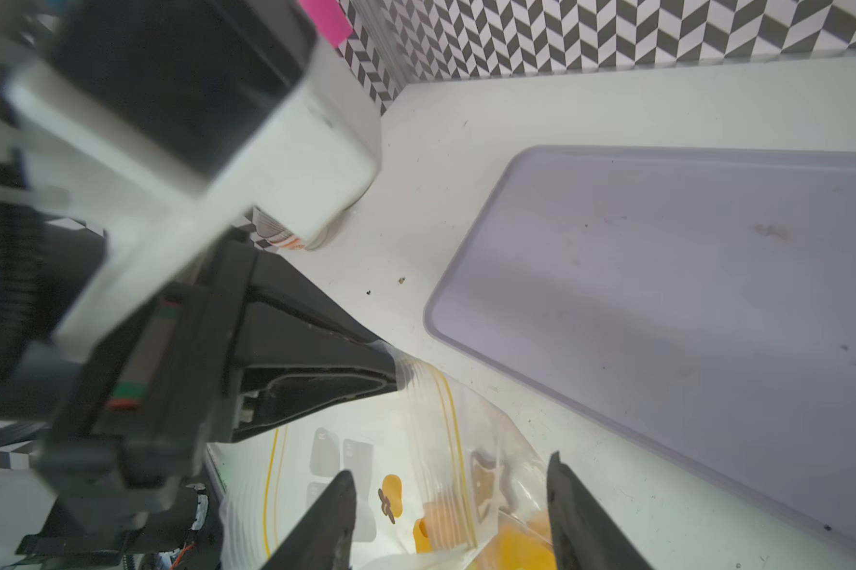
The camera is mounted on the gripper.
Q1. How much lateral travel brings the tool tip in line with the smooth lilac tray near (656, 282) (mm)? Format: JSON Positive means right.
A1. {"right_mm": 203}

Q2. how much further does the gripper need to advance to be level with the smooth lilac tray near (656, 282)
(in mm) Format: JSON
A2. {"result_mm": 199}

